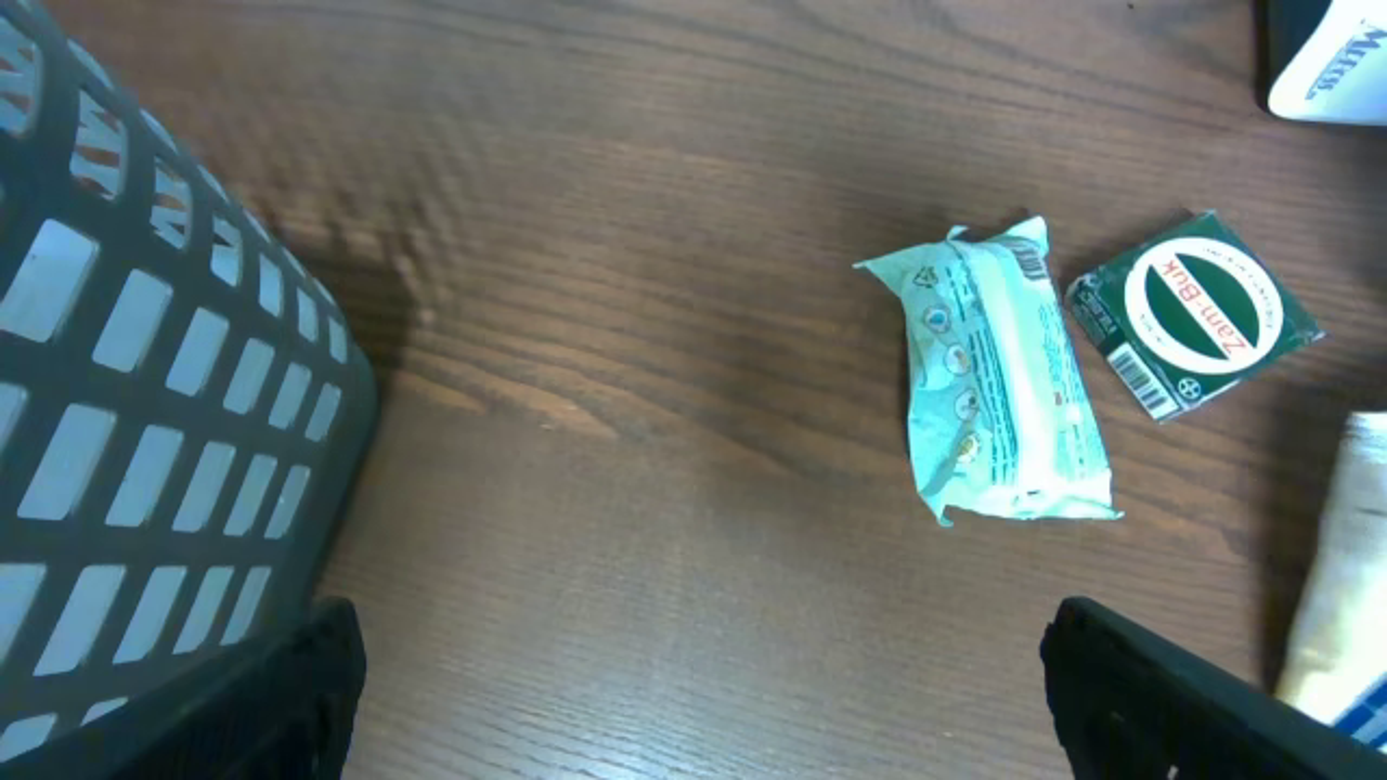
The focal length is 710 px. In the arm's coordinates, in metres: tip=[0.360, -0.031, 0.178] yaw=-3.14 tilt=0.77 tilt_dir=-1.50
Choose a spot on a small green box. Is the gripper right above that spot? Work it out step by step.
Small green box: at (1186, 313)
Going straight down, the gripper lands at: (725, 626)
Gap right in the image: about 0.176 m
Gap up in the image: about 0.115 m
Image right, in the arm's axes = (cos(yaw), sin(yaw)) = (cos(-3.14), sin(-3.14)) = (-1.000, -0.002)
Image up, in the arm's axes = (-sin(yaw), cos(yaw)) = (0.002, -1.000)
Move = gap right * image right + gap up * image up = 0.176 * (-1.000, -0.002) + 0.115 * (0.002, -1.000) = (-0.176, -0.115) m
Goal = tip + move = (0.360, -0.031) + (-0.176, -0.115) = (0.184, -0.146) m
Length of the move = sqrt((-0.176)^2 + (-0.115)^2) = 0.210 m
Lined up (within 0.02 m)? 0.210 >= 0.02, so no
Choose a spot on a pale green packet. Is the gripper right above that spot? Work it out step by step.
Pale green packet: at (1008, 458)
Going straight down, the gripper lands at: (725, 626)
Gap right in the image: about 0.101 m
Gap up in the image: about 0.058 m
Image right, in the arm's axes = (cos(yaw), sin(yaw)) = (cos(-3.14), sin(-3.14)) = (-1.000, -0.002)
Image up, in the arm's axes = (-sin(yaw), cos(yaw)) = (0.002, -1.000)
Move = gap right * image right + gap up * image up = 0.101 * (-1.000, -0.002) + 0.058 * (0.002, -1.000) = (-0.101, -0.058) m
Goal = tip + move = (0.360, -0.031) + (-0.101, -0.058) = (0.259, -0.089) m
Length of the move = sqrt((-0.101)^2 + (-0.058)^2) = 0.116 m
Lined up (within 0.02 m)? 0.116 >= 0.02, so no
